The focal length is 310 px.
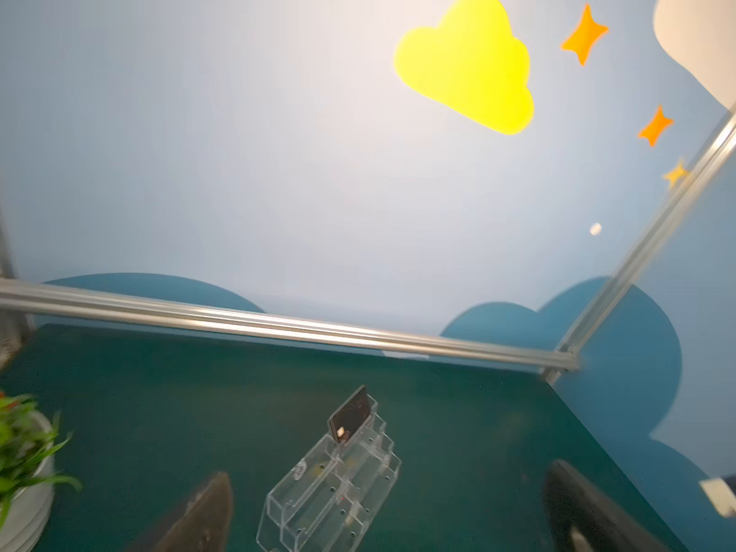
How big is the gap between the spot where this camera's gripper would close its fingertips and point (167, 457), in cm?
42.3

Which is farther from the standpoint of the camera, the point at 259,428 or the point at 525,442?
the point at 525,442

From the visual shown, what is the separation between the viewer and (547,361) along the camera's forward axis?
2.465ft

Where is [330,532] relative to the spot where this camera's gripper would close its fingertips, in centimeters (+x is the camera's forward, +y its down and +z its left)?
(27.1, 23.6, 5.0)

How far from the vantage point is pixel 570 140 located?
547 mm

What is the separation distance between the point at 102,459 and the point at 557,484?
1.595 feet

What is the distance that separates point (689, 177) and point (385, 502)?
83.8cm

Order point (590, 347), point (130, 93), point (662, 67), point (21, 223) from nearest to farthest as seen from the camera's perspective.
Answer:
point (130, 93)
point (21, 223)
point (662, 67)
point (590, 347)

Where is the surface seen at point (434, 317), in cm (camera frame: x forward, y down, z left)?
(69.8, 9.0, -15.3)

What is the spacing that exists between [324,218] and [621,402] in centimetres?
76.0

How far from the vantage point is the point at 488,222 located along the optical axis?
1.968 ft

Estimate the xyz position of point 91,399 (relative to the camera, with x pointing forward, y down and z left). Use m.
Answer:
(0.418, 0.152, 0.362)

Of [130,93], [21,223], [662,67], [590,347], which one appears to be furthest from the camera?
[590,347]

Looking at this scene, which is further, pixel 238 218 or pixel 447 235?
pixel 447 235

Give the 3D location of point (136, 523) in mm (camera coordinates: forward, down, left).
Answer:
(332, 248, 247)

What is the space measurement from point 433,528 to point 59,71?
0.717m

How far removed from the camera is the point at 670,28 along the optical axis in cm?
48.3

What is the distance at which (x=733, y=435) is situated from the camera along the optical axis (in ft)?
1.656

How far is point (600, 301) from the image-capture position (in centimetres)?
74.6

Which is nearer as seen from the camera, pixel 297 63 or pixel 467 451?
pixel 297 63

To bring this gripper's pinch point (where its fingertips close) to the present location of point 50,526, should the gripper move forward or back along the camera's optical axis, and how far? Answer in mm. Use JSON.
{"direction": "forward", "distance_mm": 221}

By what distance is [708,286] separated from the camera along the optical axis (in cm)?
57.7

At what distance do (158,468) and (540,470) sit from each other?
2.018 feet

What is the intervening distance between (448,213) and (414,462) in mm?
409

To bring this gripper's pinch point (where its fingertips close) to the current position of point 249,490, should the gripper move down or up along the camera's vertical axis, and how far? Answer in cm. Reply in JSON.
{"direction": "down", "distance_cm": 19.8}

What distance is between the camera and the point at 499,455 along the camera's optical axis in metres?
0.549

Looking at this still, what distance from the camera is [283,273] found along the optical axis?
572 mm
